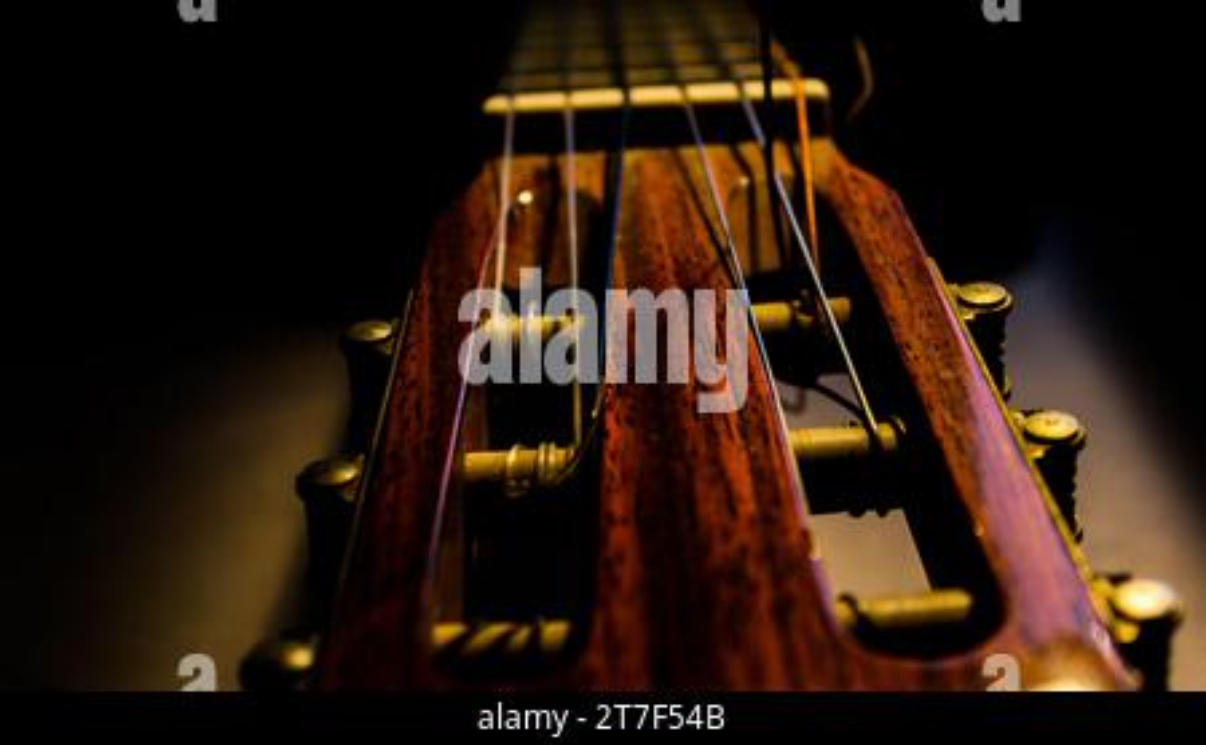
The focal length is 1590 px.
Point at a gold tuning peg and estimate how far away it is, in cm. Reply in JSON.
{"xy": [328, 521], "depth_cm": 18.4}
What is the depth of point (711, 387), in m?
0.192
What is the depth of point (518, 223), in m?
0.236
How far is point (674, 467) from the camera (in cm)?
18.0
